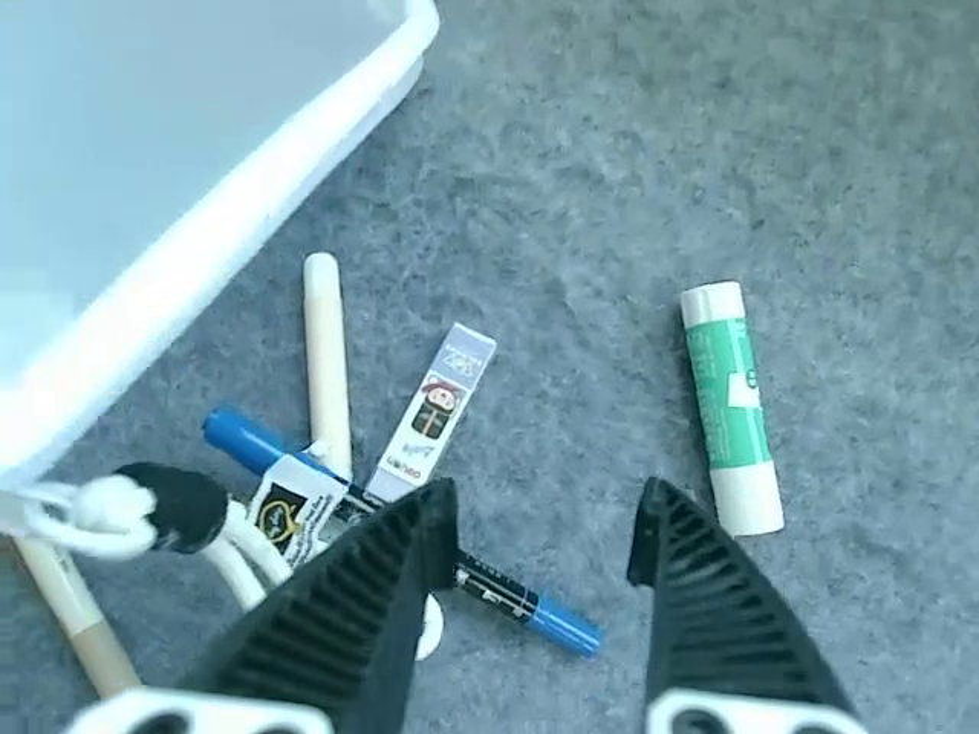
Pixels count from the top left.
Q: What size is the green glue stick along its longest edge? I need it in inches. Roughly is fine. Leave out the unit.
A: 3
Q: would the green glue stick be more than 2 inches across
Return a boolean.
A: false
